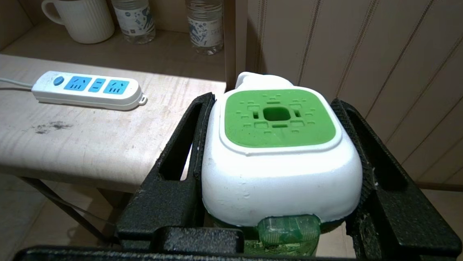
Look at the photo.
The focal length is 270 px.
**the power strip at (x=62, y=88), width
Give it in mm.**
49 millimeters

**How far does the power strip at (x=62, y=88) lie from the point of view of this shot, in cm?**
39.9 centimeters

